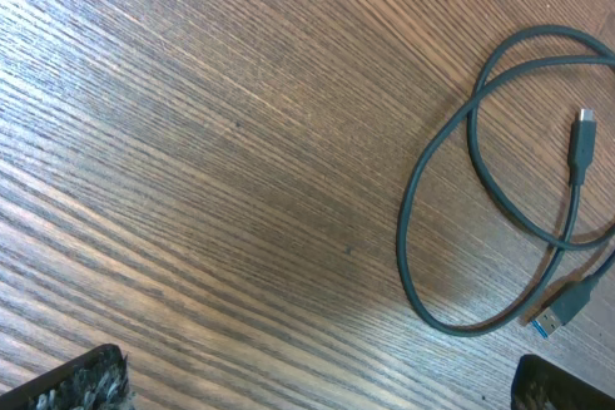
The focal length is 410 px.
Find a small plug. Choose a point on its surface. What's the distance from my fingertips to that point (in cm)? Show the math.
Where the fingertips would meet: at (321, 371), depth: about 9.5 cm
Small plug: at (584, 126), depth: about 21.7 cm
Ahead = object depth - fingertip depth = 21.7 - 9.5 = 12.2 cm
Right of the fingertips: about 14.1 cm
Down from the fingertips: about -8.8 cm
Total distance = sqrt(ahead^2 + right^2 + down^2) = sqrt(12.2^2 + 14.1^2 + (-8.8)^2) = 20.6 cm
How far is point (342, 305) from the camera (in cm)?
17.9
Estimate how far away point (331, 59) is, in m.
0.164
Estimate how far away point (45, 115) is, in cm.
13.0
